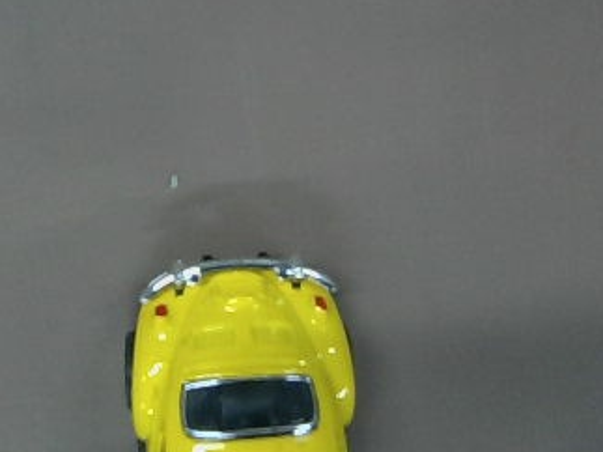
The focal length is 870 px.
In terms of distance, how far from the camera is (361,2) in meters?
0.189

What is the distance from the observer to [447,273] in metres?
0.207

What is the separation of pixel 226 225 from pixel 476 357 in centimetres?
6.8

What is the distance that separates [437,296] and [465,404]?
1.11 inches

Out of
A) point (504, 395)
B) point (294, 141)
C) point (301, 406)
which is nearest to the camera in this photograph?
point (301, 406)

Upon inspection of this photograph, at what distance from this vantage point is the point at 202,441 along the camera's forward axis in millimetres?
169

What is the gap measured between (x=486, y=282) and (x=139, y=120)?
0.089m

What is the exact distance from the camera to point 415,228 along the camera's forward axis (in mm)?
203

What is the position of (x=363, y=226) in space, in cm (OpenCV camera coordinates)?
(1.4, 0.0, 20.1)

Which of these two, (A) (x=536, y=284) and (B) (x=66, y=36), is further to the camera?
(A) (x=536, y=284)

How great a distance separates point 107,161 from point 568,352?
0.118 meters

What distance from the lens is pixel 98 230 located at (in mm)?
192

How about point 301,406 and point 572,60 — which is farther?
point 572,60

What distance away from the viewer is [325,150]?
196 mm

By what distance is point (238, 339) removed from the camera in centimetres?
17.4

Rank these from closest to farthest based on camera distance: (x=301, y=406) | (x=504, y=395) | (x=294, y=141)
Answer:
(x=301, y=406), (x=294, y=141), (x=504, y=395)

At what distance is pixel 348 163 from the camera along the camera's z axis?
0.197m

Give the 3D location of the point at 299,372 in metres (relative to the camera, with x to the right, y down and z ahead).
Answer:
(-0.001, 0.029, 0.174)

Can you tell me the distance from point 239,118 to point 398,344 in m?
0.065

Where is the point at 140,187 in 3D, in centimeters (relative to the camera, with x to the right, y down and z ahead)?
(-3.6, -0.8, 19.1)

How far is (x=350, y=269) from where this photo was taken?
0.667ft

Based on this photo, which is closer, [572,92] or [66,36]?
[66,36]

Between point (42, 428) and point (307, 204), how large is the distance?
0.081 meters
